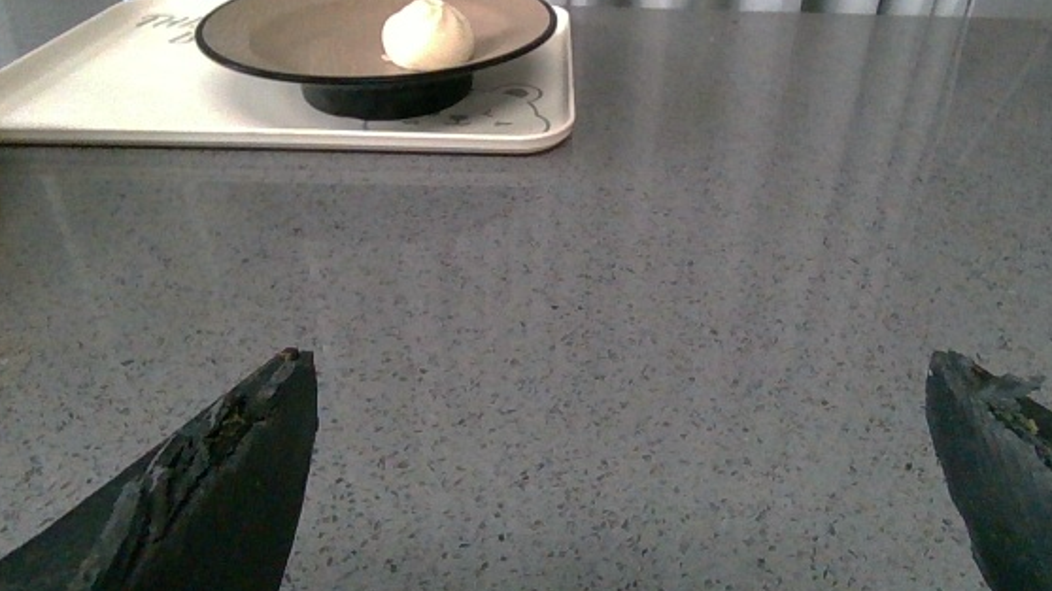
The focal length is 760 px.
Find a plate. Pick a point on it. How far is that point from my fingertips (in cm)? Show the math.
Where the fingertips would meet: pixel (603, 372), depth ≈ 10.0 cm
Plate: pixel (306, 33), depth ≈ 52.2 cm
Forward = object depth − fingertip depth = 52.2 − 10.0 = 42.2 cm
Right of the fingertips ≈ -17.3 cm
Down from the fingertips ≈ -14.1 cm
Distance = √(forward² + right² + down²) = √(42.2² + (-17.3)² + (-14.1)²) = 47.7 cm
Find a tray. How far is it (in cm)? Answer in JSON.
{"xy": [121, 80], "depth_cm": 52.6}
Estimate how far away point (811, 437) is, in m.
0.255
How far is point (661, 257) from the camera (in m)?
0.349
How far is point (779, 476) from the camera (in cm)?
24.1
